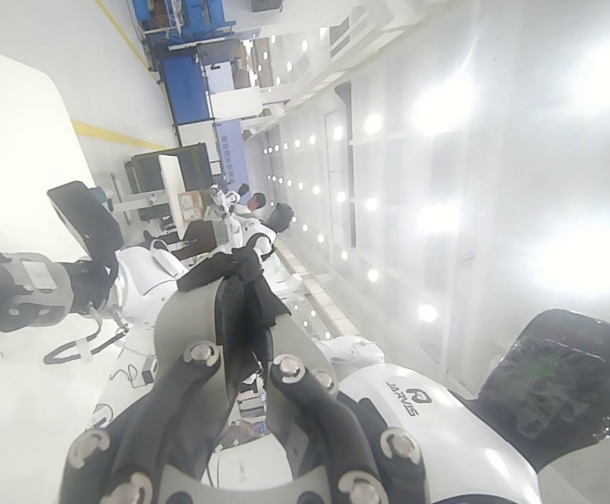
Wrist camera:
> What's the z-distance of point (264,65) from the camera, in feet?
21.1 ft.
> Estimate the distance from the camera to point (312,254). (Unit: feet)
24.2 ft.
> What's the z-distance of point (472,104) from the camera, in feet?
15.4 ft.
> Which is the closer of the two, point (488,489) or point (598,142)?
Point (488,489).
> what depth is point (140,77) at
(Unit: feet)
14.1 ft.
> I want to know how far point (55,175) is from the camera. (Unit: feet)
1.8 ft.
